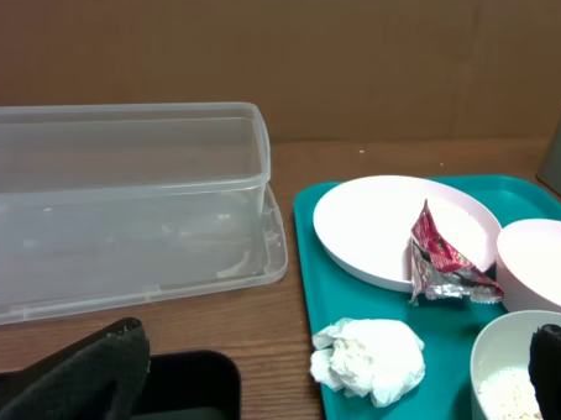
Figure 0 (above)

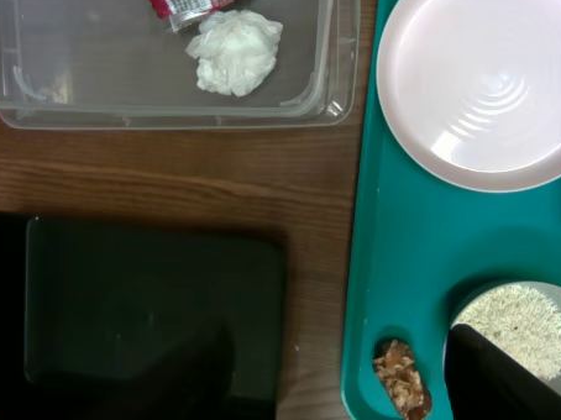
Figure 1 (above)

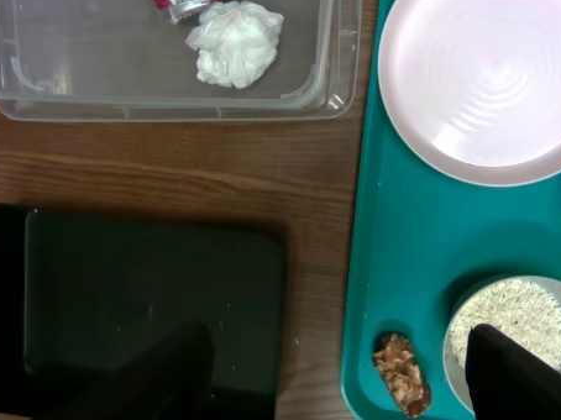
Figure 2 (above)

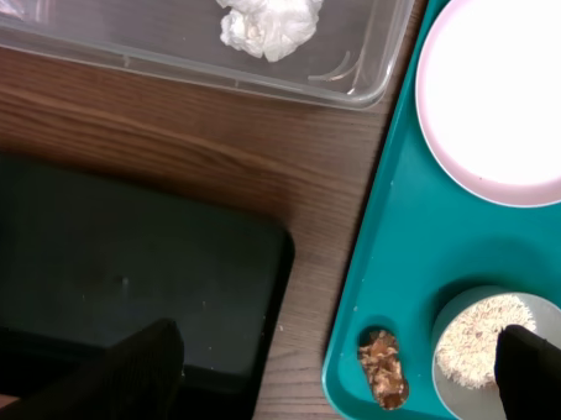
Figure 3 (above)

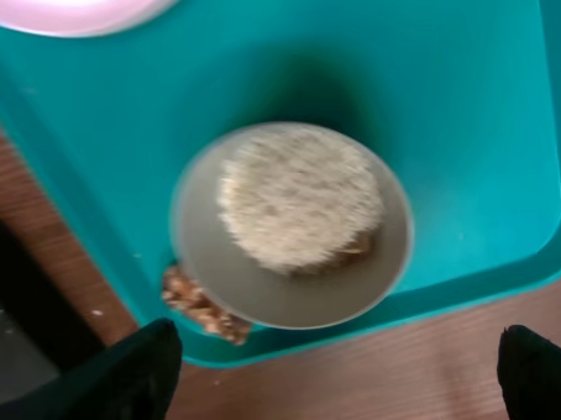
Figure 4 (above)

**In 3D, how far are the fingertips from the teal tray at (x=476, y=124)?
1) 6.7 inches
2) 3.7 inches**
1

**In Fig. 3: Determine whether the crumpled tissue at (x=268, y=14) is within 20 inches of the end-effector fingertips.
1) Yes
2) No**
1

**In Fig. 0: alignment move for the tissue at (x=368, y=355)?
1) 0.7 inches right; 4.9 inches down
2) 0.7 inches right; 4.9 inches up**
1

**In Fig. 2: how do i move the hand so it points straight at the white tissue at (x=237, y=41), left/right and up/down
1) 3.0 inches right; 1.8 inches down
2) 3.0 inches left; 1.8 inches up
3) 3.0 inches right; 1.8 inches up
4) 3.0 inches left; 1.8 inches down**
2

